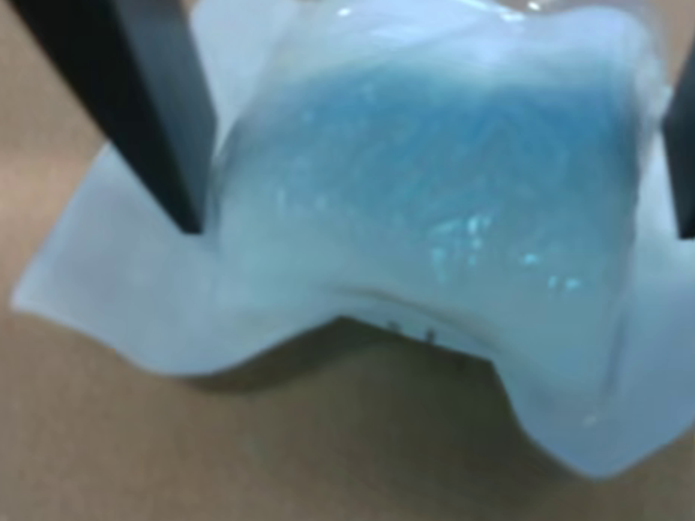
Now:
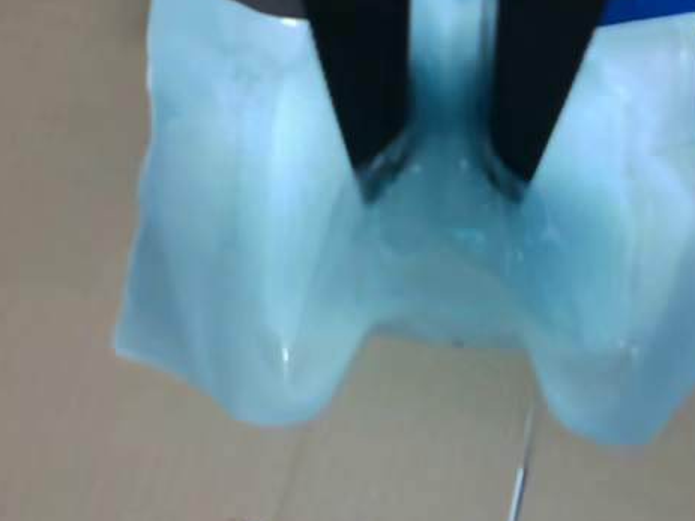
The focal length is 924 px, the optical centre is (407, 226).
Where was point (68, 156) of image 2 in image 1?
out of view
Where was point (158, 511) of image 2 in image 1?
out of view
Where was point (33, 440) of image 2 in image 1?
out of view
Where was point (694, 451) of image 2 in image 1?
out of view
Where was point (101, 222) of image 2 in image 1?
out of view
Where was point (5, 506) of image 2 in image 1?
out of view
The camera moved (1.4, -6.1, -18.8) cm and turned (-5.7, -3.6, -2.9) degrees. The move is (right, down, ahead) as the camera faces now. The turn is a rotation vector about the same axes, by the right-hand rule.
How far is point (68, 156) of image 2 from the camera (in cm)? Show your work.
Same point in image 1: out of view, so can't triangulate
Estimated depth ≈ 35.3 cm
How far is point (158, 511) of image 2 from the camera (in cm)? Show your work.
Same point in image 1: out of view, so can't triangulate
Estimated depth ≈ 30.6 cm
